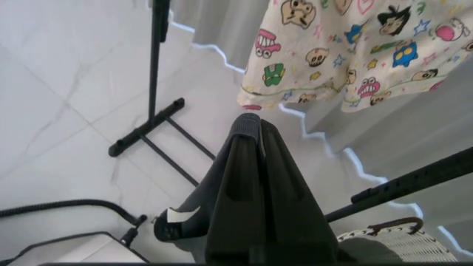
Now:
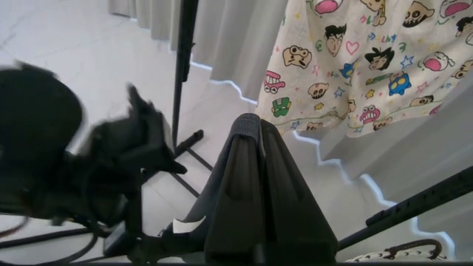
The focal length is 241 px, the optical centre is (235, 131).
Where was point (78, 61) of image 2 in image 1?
[38, 13]
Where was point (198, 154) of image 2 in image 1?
[178, 124]
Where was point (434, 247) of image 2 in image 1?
[415, 224]
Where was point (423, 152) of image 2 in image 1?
[408, 128]
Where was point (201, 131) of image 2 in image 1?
[182, 100]
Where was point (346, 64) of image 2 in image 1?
[354, 26]
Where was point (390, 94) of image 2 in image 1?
[394, 65]
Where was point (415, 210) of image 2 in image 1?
[405, 189]
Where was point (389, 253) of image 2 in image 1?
[373, 230]
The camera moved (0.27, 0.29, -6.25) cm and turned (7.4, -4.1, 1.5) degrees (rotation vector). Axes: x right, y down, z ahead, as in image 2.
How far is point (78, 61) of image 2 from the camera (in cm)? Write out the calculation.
Same point in image 1: (38, 13)
Lens distortion: small
With the camera's turn undone = (38, 13) rotated by (-7.4, 4.1, -1.5) degrees = (72, 59)
Shift in x = 72 − 78 = -6 px, too small to triangulate
Depth ≈ 133.1 cm
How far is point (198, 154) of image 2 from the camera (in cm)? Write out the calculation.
Same point in image 1: (178, 124)
Lens distortion: small
With the camera's turn undone = (178, 124) rotated by (-7.4, 4.1, -1.5) degrees = (196, 156)
Shift in x = 196 − 198 = -2 px, too small to triangulate
Depth ≈ 114.5 cm
